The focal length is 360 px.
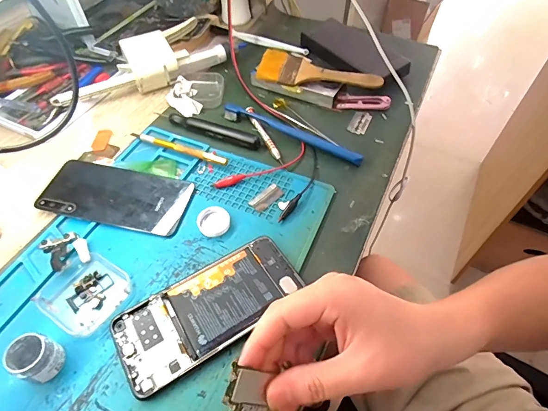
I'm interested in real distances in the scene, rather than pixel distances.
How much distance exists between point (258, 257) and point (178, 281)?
7.5 cm

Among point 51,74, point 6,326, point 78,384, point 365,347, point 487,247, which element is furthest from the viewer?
point 487,247

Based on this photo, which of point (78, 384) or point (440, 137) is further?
point (440, 137)

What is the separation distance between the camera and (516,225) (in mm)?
974

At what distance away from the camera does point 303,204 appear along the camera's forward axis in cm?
37.9

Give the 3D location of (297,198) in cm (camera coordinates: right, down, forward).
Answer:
(2.5, -0.8, 37.6)

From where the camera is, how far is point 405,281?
61.2 centimetres

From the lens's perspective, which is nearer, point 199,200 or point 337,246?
point 337,246

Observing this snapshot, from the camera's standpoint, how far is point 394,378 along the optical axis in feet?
0.68

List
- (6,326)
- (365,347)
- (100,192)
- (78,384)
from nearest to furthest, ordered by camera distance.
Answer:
(365,347) → (78,384) → (6,326) → (100,192)

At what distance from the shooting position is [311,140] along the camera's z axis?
425 millimetres

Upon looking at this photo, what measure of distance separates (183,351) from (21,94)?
43.3cm

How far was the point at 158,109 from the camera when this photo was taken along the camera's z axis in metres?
0.48

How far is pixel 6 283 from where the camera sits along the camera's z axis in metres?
0.33

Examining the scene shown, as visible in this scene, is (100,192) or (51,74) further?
(51,74)

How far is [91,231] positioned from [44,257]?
0.05 metres

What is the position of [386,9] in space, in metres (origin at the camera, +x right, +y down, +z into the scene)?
(0.578, -1.003, 1.840)

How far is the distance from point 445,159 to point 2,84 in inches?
66.84

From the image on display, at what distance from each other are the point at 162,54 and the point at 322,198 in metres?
0.30

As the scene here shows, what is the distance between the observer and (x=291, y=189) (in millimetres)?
392

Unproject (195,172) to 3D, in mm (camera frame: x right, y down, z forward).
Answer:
(-90, -38, 408)

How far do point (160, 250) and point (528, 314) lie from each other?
12.66 inches

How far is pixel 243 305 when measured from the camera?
0.999 feet
